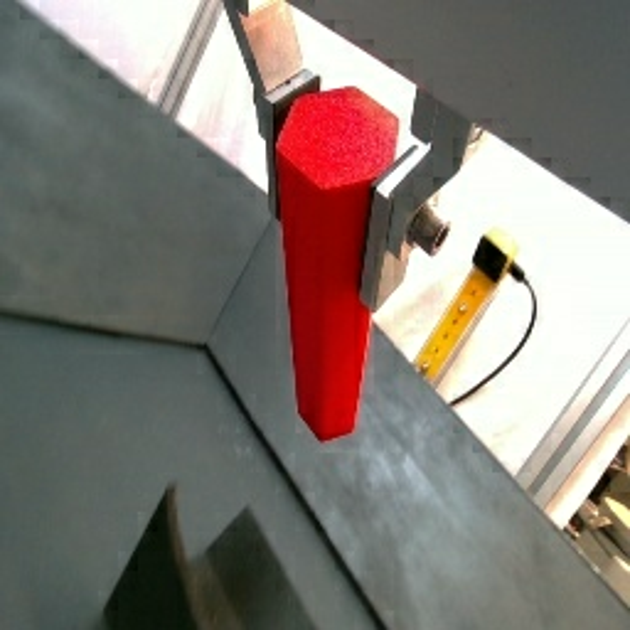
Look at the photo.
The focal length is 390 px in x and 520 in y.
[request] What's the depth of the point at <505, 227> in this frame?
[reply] 56.6 cm
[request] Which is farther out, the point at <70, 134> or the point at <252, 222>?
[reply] the point at <252, 222>
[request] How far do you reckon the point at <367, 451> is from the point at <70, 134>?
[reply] 39.3 cm
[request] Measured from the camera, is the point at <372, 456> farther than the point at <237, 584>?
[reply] yes
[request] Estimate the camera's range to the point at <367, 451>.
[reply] 44.3 cm
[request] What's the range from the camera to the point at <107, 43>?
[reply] 81.2 cm
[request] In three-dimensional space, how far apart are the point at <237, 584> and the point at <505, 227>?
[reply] 51.2 cm
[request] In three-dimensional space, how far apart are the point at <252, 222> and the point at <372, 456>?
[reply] 31.8 cm
